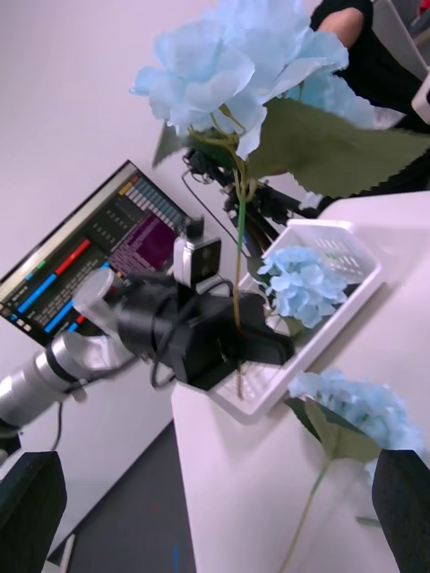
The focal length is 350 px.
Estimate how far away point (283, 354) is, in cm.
28.5
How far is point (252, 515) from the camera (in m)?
0.484
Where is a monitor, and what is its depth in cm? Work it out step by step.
Location: (89, 260)
Opposite edges: (22, 331), (166, 196)
Size in the image = √((166 − 22)² + (331 − 196)²) = 197 px
True size ≈ 111.3 cm
Distance = focal length × true size / size in the image = 350 × 111.3 / 197 = 197.7 cm
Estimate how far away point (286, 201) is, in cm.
105.0
